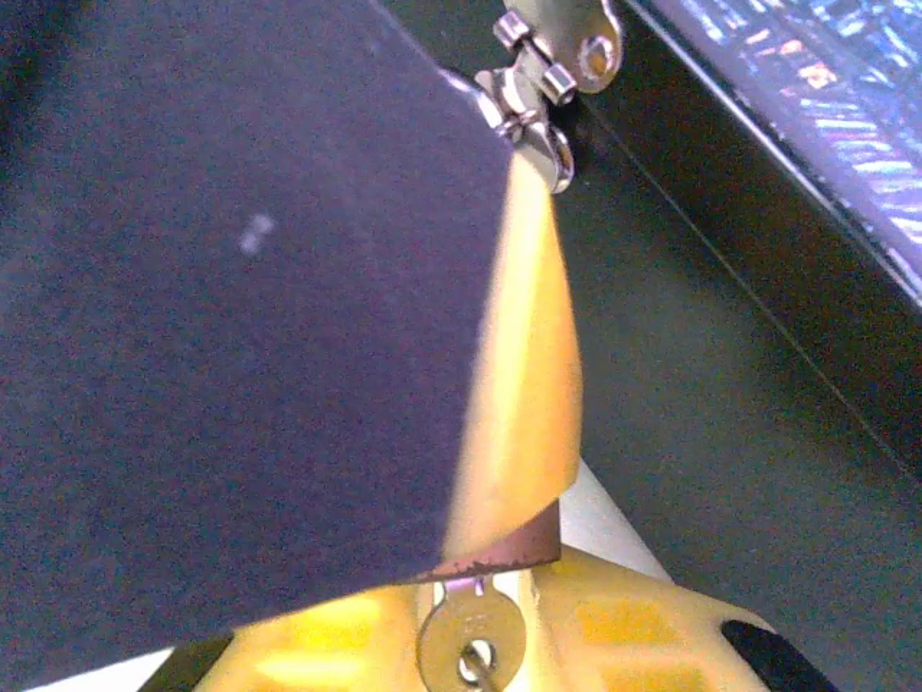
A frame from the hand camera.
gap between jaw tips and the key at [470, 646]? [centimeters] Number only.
3.1
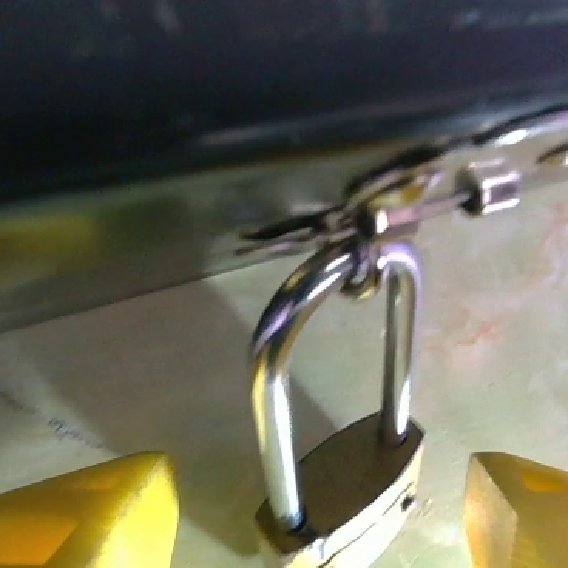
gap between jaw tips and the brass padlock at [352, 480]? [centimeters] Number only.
0.8
